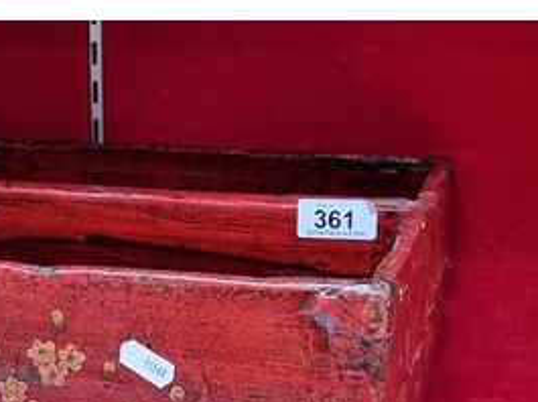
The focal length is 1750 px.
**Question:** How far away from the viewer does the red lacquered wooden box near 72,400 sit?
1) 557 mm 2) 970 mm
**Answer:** 2) 970 mm

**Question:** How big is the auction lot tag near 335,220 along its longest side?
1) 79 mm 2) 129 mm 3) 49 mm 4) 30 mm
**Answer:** 3) 49 mm

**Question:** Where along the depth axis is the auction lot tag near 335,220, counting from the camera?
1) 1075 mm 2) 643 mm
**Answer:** 1) 1075 mm

